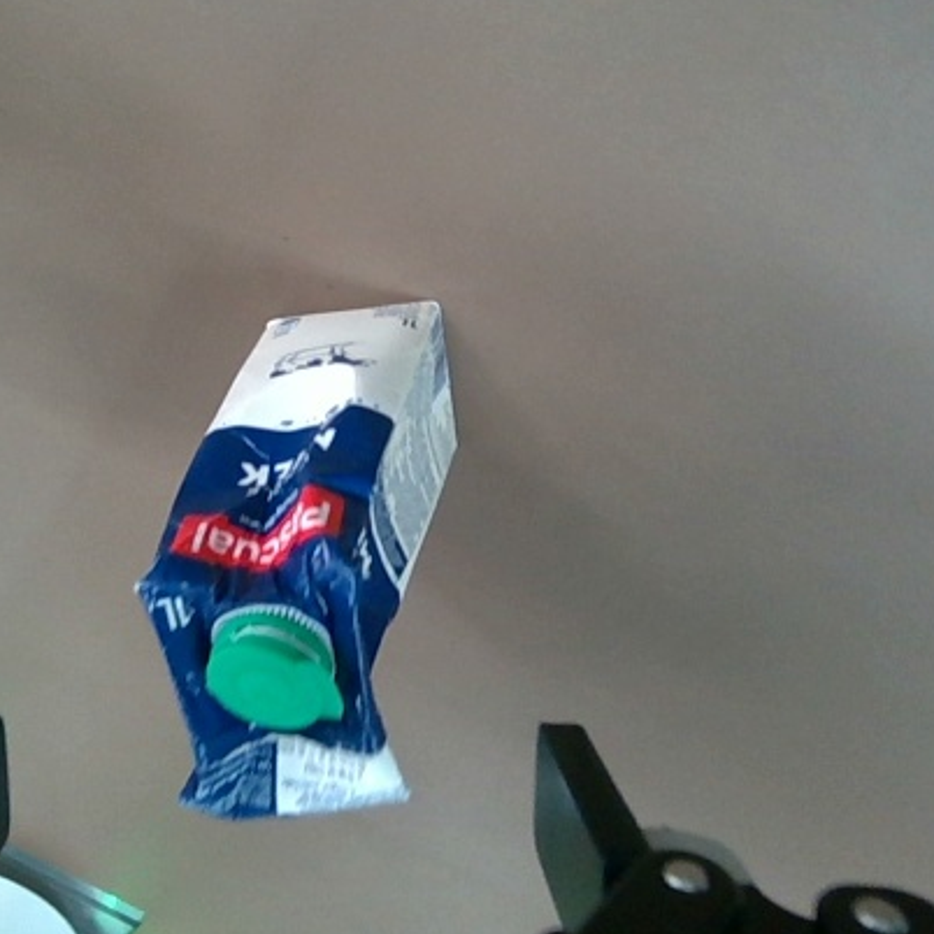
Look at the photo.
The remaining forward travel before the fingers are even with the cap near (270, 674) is 0.049 m.
